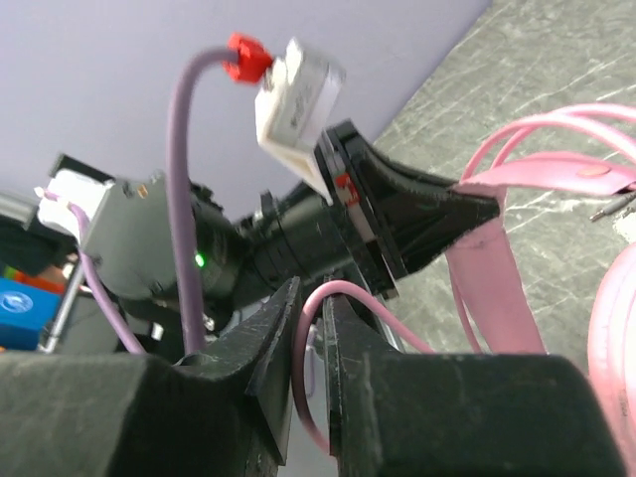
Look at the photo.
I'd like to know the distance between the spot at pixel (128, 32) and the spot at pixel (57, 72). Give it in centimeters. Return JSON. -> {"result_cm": 12.5}
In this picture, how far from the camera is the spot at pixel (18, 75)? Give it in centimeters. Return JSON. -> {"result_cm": 57.0}
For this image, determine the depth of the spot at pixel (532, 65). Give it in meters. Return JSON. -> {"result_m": 0.534}
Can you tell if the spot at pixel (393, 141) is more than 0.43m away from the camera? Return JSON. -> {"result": true}
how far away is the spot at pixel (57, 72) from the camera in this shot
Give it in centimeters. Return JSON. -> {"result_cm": 57.9}
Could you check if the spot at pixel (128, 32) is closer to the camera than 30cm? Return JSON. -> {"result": false}
